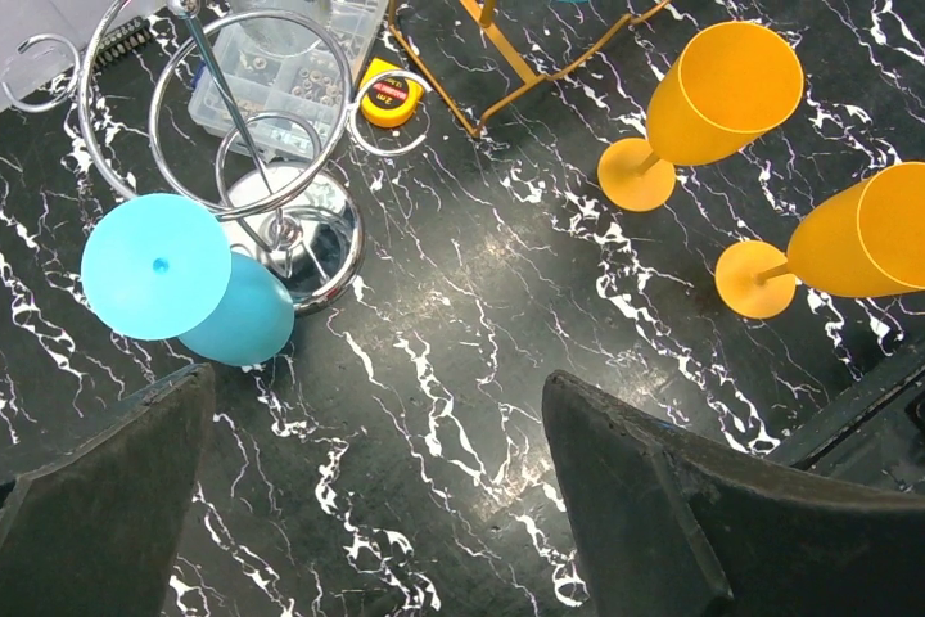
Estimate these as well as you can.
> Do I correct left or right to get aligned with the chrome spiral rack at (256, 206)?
left
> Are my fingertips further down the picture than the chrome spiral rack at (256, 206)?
yes
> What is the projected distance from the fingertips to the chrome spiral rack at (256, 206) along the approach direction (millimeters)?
142 mm
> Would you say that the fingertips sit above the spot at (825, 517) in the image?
yes
